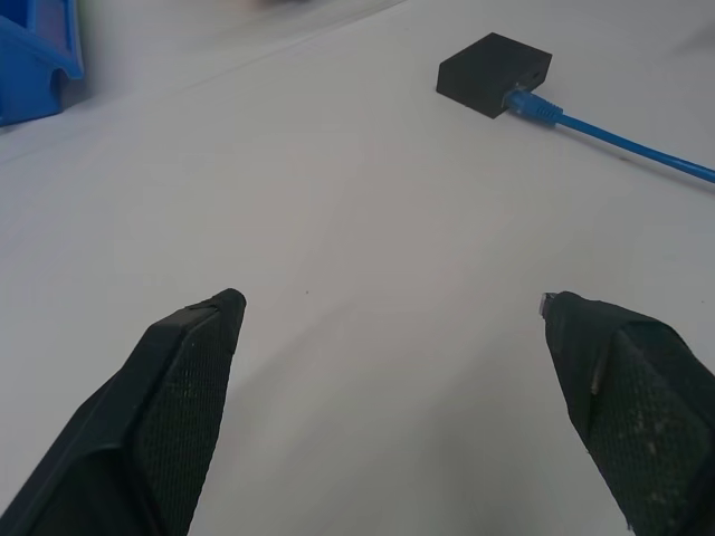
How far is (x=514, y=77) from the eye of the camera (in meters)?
0.25

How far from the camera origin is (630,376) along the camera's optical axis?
68 millimetres

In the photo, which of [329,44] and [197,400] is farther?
[329,44]

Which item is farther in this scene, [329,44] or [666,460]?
[329,44]

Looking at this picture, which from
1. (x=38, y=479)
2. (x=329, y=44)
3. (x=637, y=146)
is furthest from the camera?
(x=329, y=44)

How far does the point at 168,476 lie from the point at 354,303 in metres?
0.12

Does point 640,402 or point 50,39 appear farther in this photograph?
point 50,39

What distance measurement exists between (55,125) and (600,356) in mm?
323

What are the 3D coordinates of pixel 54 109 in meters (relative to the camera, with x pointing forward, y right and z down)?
(0.276, -0.193, -0.102)

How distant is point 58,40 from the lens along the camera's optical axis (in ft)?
0.86

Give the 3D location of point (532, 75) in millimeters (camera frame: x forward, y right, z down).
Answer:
(259, 103, -116)

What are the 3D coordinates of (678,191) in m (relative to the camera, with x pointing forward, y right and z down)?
(0.216, 0.159, -0.039)

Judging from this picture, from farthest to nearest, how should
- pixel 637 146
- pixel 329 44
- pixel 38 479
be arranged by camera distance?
pixel 329 44 > pixel 637 146 > pixel 38 479

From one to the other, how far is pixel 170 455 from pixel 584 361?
73mm

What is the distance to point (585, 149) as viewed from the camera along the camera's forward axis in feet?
0.77

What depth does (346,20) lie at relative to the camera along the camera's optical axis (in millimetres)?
329

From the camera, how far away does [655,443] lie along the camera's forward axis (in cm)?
6.3

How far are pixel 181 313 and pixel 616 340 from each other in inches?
3.02

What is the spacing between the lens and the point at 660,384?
62 millimetres

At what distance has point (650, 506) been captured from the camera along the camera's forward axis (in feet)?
0.21

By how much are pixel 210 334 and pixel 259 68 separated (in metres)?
0.26

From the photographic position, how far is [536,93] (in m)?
0.28
